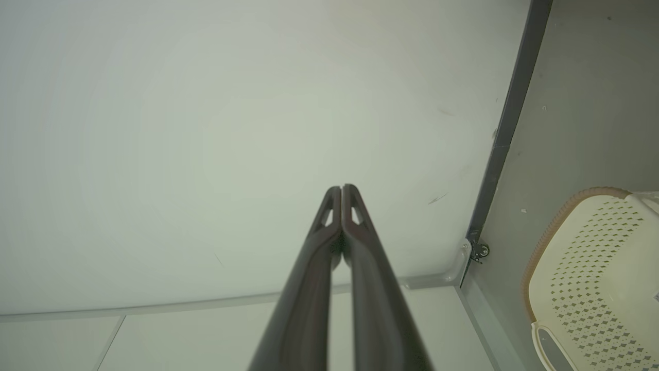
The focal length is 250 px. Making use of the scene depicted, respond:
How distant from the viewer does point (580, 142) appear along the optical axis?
44.0cm

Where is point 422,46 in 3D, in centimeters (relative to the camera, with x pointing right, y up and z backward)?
(17.7, 26.0, -47.8)

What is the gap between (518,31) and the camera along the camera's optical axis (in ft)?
1.555

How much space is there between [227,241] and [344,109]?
50.1cm

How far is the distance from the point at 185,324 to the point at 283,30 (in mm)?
905

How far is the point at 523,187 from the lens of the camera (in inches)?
23.16

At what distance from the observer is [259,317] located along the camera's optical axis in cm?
82.1

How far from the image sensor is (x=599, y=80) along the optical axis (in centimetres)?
39.1

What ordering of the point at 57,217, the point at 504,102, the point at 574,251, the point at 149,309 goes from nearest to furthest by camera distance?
the point at 574,251 → the point at 504,102 → the point at 57,217 → the point at 149,309

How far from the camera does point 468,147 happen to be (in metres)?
0.615

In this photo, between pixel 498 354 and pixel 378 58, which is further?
pixel 498 354

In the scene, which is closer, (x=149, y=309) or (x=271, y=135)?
(x=271, y=135)

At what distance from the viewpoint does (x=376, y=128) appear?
1.865 feet

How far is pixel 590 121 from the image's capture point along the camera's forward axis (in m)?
0.417

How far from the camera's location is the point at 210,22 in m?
0.432

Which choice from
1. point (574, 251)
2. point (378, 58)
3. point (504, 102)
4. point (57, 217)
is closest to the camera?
point (574, 251)

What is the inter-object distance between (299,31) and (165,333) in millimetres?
953

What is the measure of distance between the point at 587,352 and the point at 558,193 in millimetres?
279

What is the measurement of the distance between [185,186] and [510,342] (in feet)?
3.152

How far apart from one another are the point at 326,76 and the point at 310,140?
0.141 metres

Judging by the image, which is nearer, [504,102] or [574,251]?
[574,251]

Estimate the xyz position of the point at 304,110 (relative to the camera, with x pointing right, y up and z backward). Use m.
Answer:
(-0.052, 0.153, -0.535)

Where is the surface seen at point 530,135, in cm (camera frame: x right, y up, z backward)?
(43.9, 10.7, -54.8)
